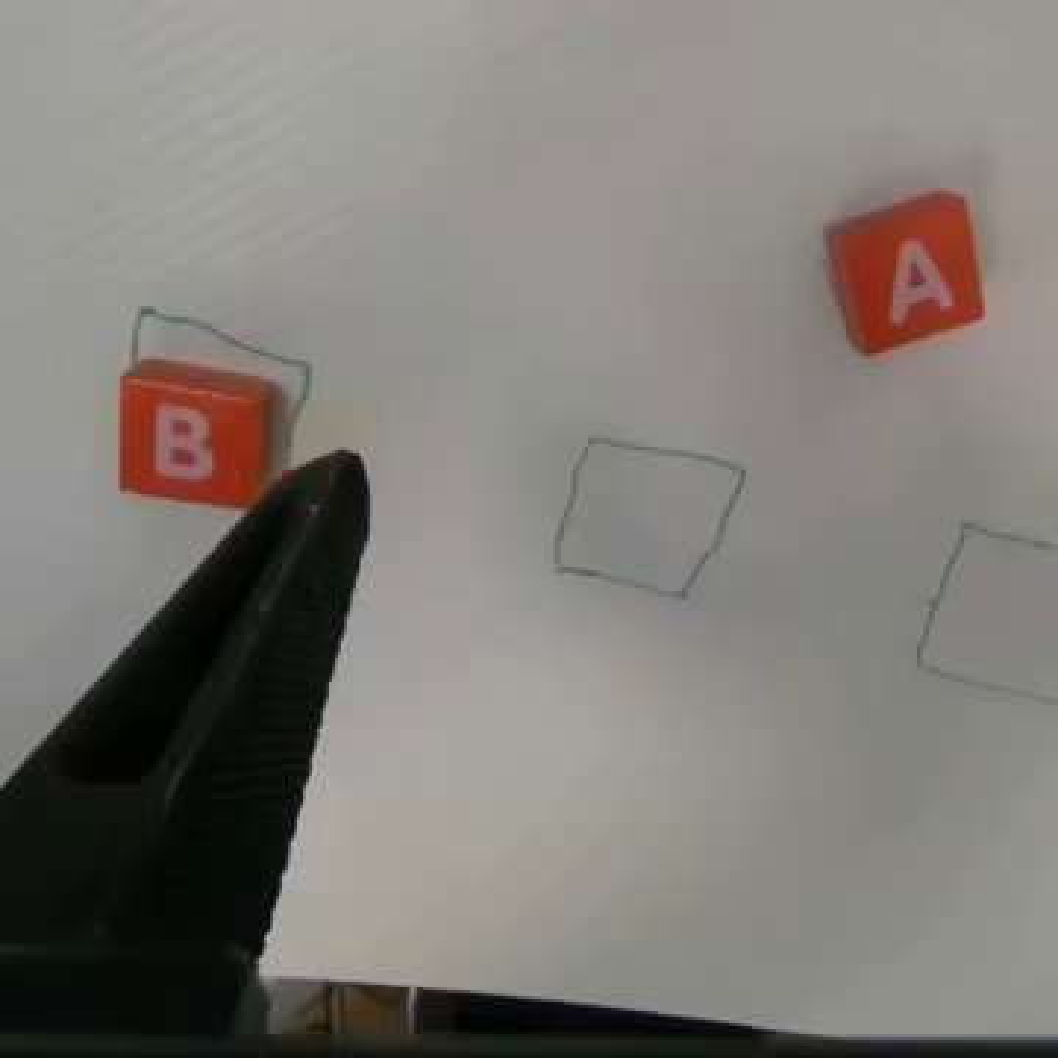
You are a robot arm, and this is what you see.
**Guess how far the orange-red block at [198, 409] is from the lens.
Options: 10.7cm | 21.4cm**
21.4cm

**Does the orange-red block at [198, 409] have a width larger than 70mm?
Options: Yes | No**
No

